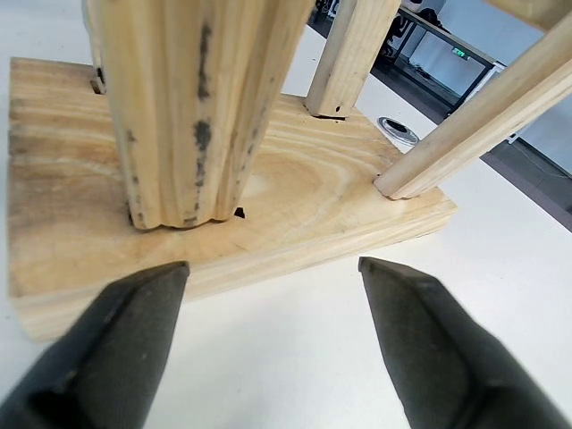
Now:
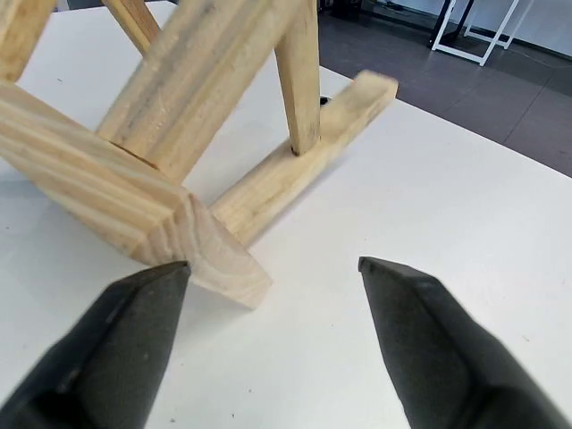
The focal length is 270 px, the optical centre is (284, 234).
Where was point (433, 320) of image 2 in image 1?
on the gripper
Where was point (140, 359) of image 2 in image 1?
on the gripper
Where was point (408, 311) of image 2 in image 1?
on the gripper
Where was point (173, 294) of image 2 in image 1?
on the gripper
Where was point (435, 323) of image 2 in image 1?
on the gripper
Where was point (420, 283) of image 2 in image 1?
on the gripper
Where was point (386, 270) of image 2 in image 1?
on the gripper
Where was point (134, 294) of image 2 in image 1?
on the gripper
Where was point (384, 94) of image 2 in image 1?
moved
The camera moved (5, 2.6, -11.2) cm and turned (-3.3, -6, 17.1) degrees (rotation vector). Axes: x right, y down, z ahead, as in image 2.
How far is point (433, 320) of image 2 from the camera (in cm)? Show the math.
Same point in image 1: it moves with the camera, so can't triangulate
Depth by eye: about 6.0 cm
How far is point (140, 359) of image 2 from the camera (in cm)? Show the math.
Same point in image 1: it moves with the camera, so can't triangulate
Depth by eye: about 6.8 cm
